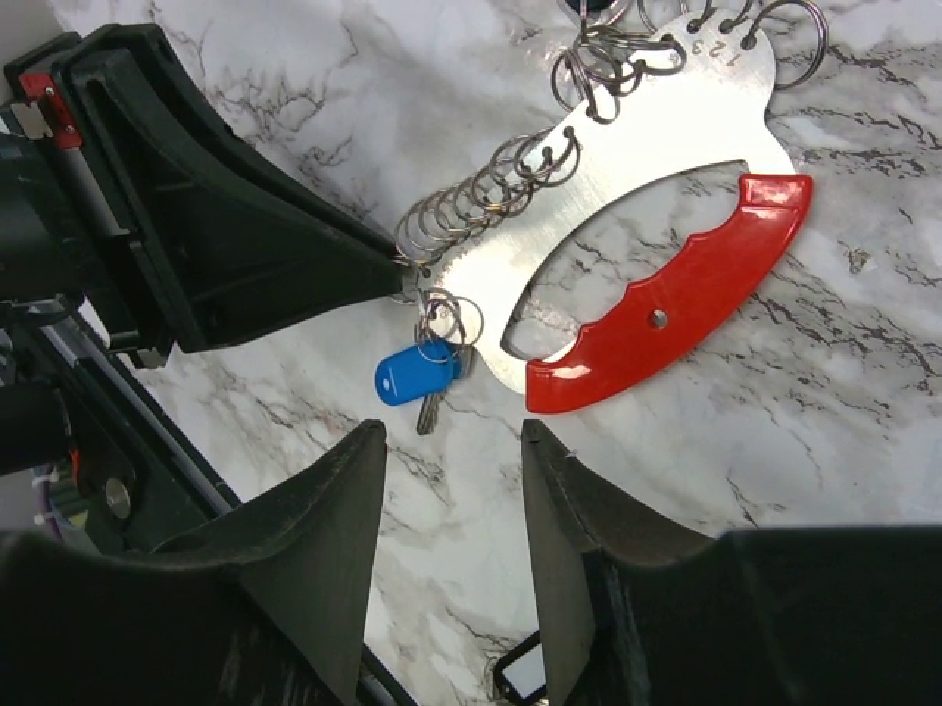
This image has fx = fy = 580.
Question: Is the blue tag at column 414, row 374 to the right of the red plastic grip at column 666, row 312 or to the left of it, in the image?
Answer: Left

Question: moving the gripper 13 centimetres forward: do the fingertips end up past the red plastic grip at column 666, row 312? Yes or no?
Answer: Yes

